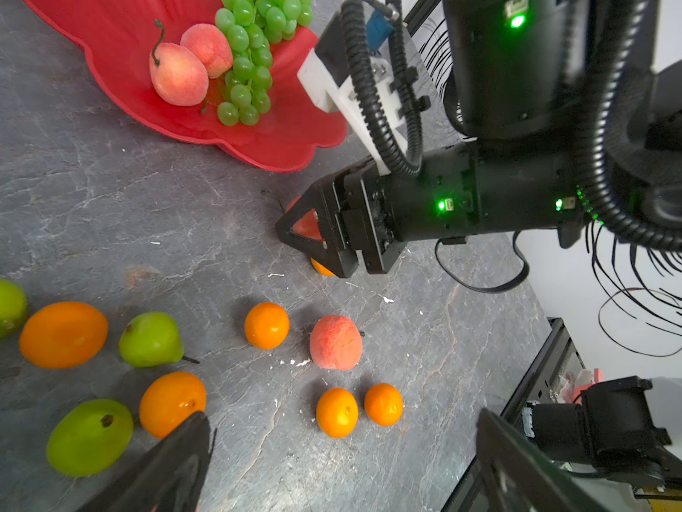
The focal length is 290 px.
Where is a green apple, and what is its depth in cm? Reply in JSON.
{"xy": [89, 440], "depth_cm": 13.2}
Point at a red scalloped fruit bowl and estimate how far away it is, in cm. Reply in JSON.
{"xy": [112, 29], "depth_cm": 22.9}
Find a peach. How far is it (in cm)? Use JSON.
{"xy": [203, 39], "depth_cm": 24.4}
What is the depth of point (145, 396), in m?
0.16
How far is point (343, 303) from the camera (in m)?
0.29
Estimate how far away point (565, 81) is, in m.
0.12
